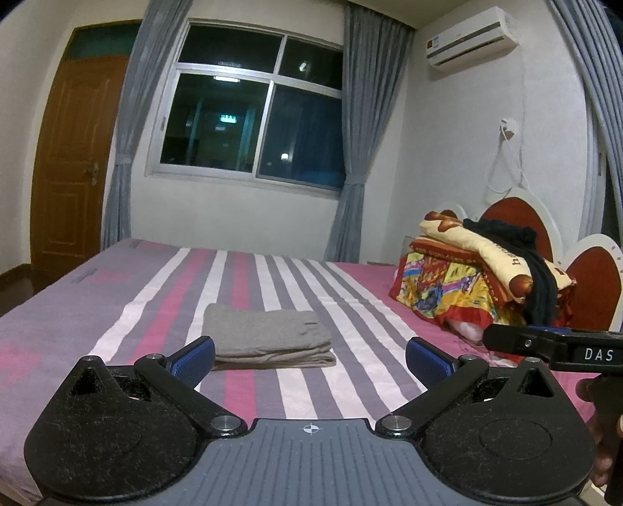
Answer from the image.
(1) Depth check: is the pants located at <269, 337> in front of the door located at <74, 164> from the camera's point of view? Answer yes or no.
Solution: Yes
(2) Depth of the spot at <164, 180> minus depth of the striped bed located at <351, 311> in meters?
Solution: 0.99 meters.
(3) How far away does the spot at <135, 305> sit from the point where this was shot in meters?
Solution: The camera is 0.69 meters from the spot at <135, 305>.
